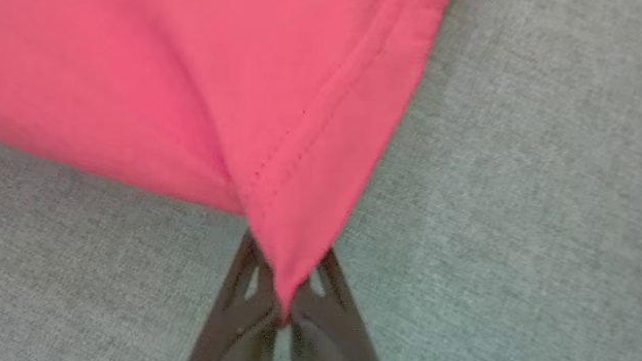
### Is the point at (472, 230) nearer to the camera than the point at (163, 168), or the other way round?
point at (163, 168)

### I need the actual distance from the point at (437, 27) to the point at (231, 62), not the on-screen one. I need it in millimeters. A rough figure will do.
67

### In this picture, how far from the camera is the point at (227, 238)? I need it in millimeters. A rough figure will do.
154

